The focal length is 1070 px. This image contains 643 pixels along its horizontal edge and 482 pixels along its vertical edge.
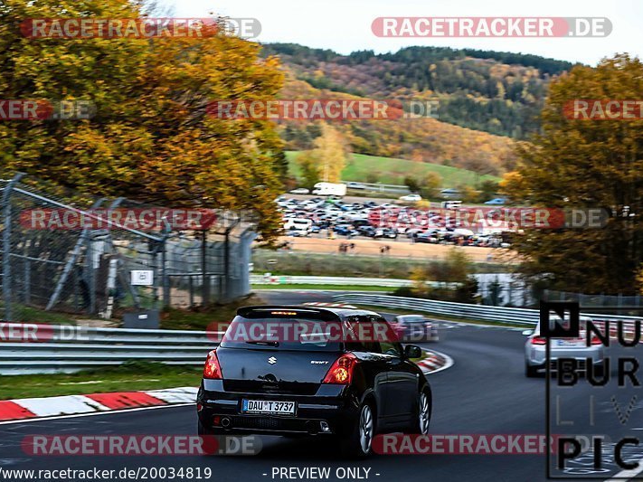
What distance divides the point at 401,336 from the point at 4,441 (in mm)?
27827

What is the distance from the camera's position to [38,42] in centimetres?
2506

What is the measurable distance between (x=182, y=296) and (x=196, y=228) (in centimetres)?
248

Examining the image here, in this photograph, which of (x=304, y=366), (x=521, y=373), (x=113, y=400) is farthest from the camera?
(x=521, y=373)

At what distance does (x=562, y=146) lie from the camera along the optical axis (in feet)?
184

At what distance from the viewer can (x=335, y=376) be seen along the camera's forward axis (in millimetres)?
9930

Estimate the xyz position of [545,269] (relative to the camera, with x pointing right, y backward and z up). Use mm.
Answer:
(11893, -56505, -1487)

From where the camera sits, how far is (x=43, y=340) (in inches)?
721

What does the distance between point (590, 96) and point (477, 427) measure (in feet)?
148

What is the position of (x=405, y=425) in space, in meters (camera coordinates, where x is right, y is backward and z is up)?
(0.92, -11.60, -2.01)

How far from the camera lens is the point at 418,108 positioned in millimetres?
39439

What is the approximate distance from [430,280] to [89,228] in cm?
5410

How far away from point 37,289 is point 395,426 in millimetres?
9608

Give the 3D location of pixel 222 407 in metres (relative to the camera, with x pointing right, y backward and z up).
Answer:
(-0.94, -10.08, -1.57)

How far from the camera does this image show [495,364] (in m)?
27.8

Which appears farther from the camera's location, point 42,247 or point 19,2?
point 19,2

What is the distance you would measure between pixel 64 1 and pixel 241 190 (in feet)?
21.4

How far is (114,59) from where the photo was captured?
84.6ft

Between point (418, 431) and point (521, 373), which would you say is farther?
point (521, 373)

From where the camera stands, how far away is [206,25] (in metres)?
29.5

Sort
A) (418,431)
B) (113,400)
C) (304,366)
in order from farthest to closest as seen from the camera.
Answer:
(113,400) > (418,431) > (304,366)

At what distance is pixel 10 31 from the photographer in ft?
82.4
